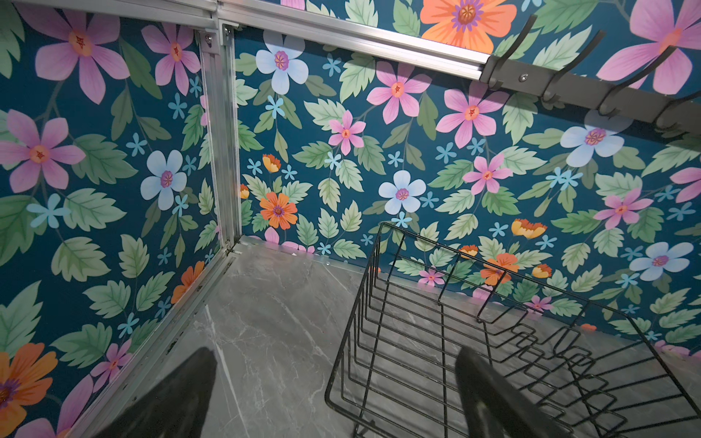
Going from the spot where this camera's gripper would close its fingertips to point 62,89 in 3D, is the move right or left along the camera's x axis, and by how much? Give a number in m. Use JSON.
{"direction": "left", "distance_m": 0.257}

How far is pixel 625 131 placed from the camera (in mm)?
369

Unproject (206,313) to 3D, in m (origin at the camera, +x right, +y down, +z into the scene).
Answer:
(-0.218, 0.144, 0.405)

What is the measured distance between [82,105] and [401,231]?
490 millimetres

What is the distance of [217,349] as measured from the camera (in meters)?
0.365

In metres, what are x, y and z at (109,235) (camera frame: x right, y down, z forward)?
(-0.282, 0.017, 0.301)

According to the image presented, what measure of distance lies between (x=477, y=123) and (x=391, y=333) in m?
0.363

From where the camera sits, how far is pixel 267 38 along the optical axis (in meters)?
0.380

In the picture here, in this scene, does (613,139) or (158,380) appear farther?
(613,139)

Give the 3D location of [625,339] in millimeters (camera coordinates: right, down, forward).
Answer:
(644, 248, 548)

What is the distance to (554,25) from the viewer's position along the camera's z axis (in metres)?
0.317

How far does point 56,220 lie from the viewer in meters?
0.245

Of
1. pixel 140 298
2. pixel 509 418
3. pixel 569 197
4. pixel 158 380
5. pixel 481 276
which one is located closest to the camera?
pixel 509 418

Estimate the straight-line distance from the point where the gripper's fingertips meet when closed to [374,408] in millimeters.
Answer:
320

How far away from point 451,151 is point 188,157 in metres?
0.441

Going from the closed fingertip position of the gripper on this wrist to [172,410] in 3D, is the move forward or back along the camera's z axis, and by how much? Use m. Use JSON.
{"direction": "back", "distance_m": 0.024}

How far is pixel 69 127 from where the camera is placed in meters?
0.239

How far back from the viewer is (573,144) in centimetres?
38.8

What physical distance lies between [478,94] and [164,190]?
0.495 metres

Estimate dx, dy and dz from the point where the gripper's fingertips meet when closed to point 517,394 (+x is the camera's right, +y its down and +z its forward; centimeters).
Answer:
(5.1, -0.4, -2.6)

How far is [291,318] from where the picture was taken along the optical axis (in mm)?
426

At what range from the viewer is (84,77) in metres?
0.242

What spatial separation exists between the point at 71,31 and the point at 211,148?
226mm

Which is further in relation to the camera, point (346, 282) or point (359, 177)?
point (346, 282)

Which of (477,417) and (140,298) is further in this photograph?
(140,298)

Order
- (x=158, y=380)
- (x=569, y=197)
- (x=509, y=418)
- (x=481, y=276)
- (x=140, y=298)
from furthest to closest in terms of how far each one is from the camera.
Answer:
1. (x=481, y=276)
2. (x=569, y=197)
3. (x=140, y=298)
4. (x=158, y=380)
5. (x=509, y=418)

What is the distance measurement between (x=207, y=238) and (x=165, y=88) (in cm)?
26.8
